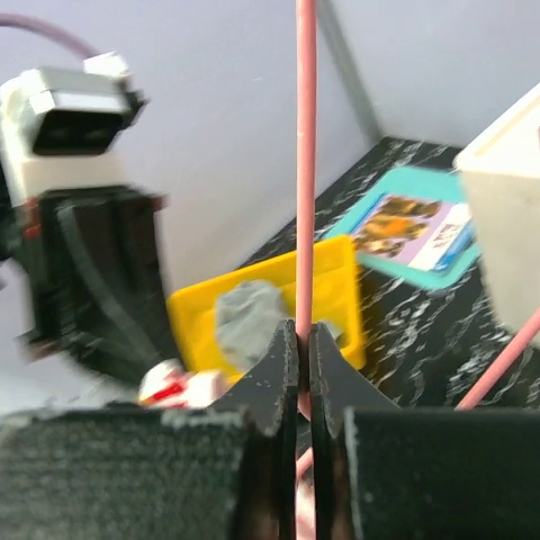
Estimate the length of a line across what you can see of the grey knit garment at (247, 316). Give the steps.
Physical size ≈ 13.6 cm
Endpoints: (222, 352), (271, 283)
Size in pixels = √((271 - 222)² + (352 - 283)²) = 85 px
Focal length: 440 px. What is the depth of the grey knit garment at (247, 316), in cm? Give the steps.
Distance from the camera = focal length · physical size / size in pixels = 440 · 13.6 / 85 = 70.4 cm
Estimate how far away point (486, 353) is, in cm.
55.6
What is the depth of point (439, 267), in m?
0.68
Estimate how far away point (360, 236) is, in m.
0.82
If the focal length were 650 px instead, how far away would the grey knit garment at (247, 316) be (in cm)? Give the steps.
Distance from the camera = focal length · physical size / size in pixels = 650 · 13.6 / 85 = 104.0 cm
